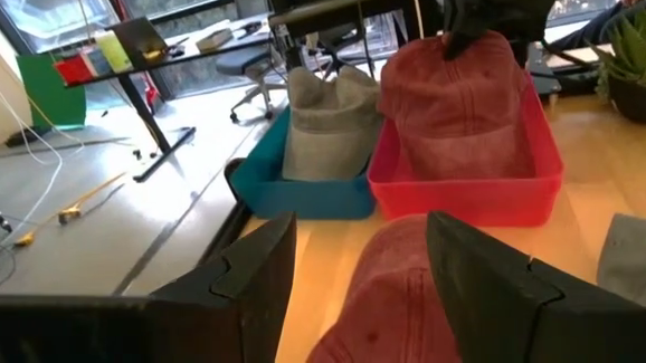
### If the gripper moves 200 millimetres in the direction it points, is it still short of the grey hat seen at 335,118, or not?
Yes.

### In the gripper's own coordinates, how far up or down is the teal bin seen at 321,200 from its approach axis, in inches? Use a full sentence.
The up/down move of the end effector in its own frame that lines it up with the teal bin seen at 321,200 is 5.2 inches down.

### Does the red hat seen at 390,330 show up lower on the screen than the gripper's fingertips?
Yes.

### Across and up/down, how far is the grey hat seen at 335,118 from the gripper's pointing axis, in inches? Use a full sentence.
To line the gripper up with the grey hat seen at 335,118 in its own frame, it should move 0.3 inches to the right and 2.3 inches down.

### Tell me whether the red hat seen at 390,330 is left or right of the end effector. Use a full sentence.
Measured against the claw, the red hat seen at 390,330 lies right.

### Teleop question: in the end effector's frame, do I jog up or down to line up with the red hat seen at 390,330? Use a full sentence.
In the end effector's frame, the vertical direction toward the red hat seen at 390,330 is down.

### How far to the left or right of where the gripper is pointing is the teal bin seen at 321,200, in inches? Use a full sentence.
The left/right gap between the gripper fingers and the teal bin seen at 321,200 measures 0.5 inches to the left.

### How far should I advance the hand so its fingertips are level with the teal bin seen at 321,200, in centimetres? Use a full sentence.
The teal bin seen at 321,200 lies ahead of the gripper tips, along the gripper axis, by 29.9 centimetres.

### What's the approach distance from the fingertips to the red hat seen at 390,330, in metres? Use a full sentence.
Along where the gripper points, the separation between its tips and the red hat seen at 390,330 is 0.124 metres.

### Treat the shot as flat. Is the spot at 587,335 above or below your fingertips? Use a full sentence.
In the shot, the spot at 587,335 is below the fingertips.

